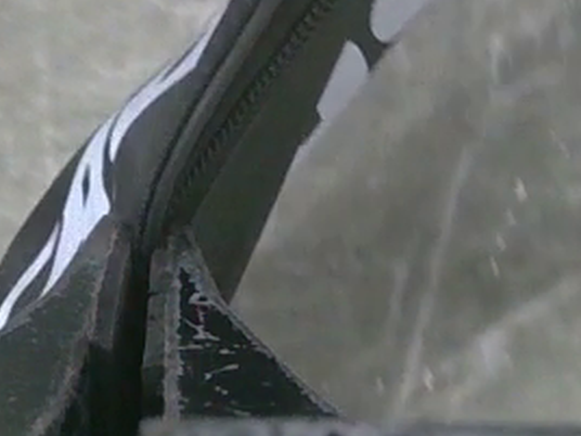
Depth to point (543, 46), please.
=> 14.0 in from the camera.
How far off is point (551, 348) from whoever took this picture?
=> It's 14.4 in away.
distance camera point (68, 335)
=> It's roughly 3.7 in from the lens.
Depth estimate for point (497, 378), please.
=> That's 14.7 in.
What's the distance to point (235, 335) from the camera position?
=> Somewhere near 3.8 in.
how about point (313, 174), is it farther than 10 in from the camera
(Y/N)
=> Y.
I want to know how far point (443, 44) is from the camera.
=> Somewhere near 14.5 in.
how far is it point (551, 348) to point (497, 378)
=> 0.9 in or so.
